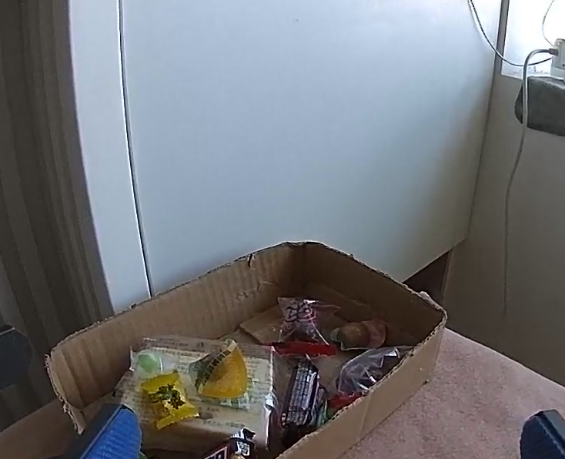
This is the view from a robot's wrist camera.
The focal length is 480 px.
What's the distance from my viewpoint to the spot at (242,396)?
approximately 11.3 inches

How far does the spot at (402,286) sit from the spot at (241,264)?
approximately 5.4 inches

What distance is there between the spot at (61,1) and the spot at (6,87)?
approximately 5.7 inches

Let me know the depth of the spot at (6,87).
approximately 14.0 inches

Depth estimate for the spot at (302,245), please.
approximately 17.1 inches

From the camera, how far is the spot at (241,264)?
approximately 16.0 inches

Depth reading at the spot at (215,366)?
approximately 11.4 inches

